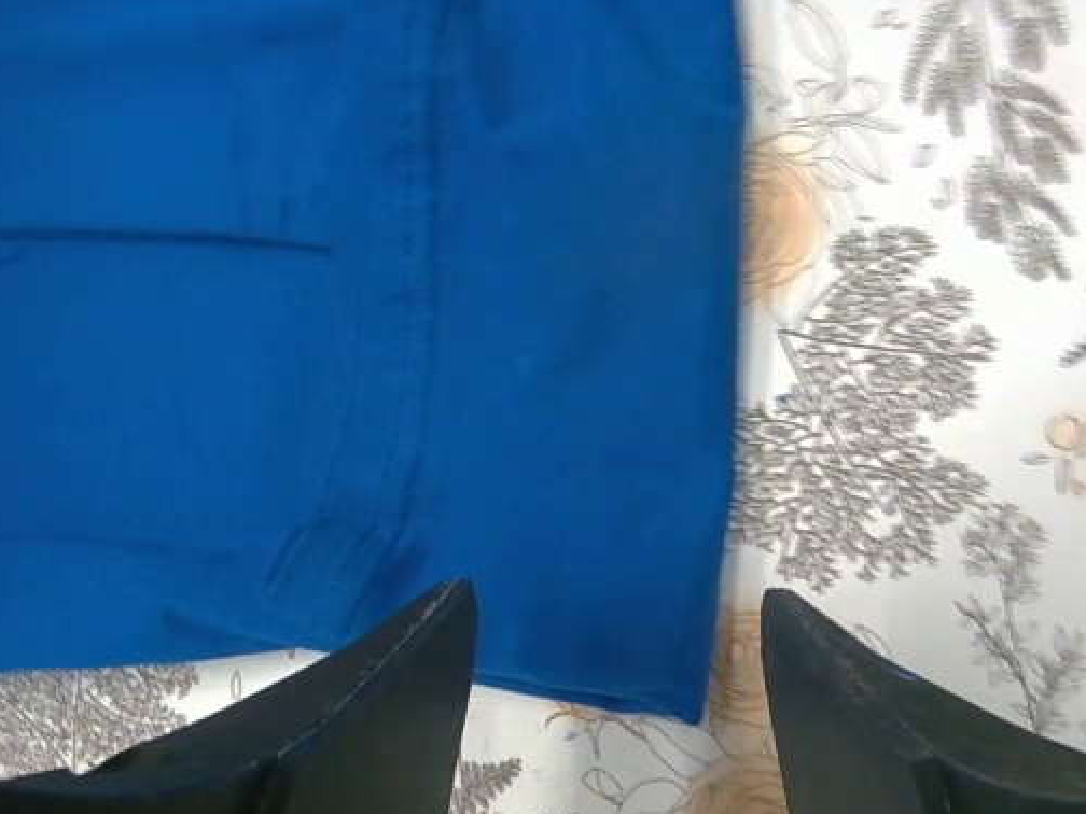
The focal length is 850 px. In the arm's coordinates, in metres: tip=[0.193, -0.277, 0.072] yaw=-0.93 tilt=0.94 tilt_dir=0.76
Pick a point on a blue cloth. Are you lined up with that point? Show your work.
Blue cloth: at (345, 274)
Where the gripper would land if lowered straight down: (643, 595)
Gap right in the image ≈ -0.073 m
Gap up in the image ≈ 0.076 m
Image right, in the arm's axes = (cos(yaw), sin(yaw)) = (cos(-0.93), sin(-0.93)) = (0.598, -0.802)
Image up, in the arm's axes = (-sin(yaw), cos(yaw)) = (0.802, 0.598)
Move = gap right · image right + gap up · image up = -0.073 · (0.598, -0.802) + 0.076 · (0.802, 0.598) = (0.017, 0.104) m
Target = tip + move = (0.193, -0.277) + (0.017, 0.104) = (0.210, -0.173) m
Length of the move = √(0.017² + 0.104²) = 0.105 m
Lined up (within 0.02 m)? 0.105 ≥ 0.02, so no
